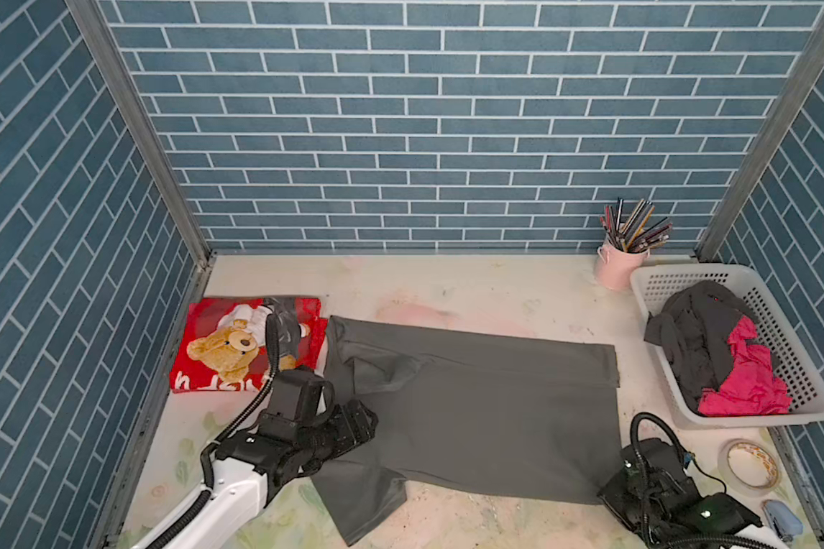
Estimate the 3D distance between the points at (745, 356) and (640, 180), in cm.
41.0
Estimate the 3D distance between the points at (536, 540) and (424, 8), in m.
0.870
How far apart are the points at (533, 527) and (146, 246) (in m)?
0.892
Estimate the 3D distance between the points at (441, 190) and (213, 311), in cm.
53.1
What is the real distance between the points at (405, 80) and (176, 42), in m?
0.391
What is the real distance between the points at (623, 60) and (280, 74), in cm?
60.4
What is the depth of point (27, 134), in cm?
73.7
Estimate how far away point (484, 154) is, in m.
1.065
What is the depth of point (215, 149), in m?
1.058
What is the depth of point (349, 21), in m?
0.872
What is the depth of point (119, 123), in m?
0.959
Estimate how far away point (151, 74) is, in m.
0.938
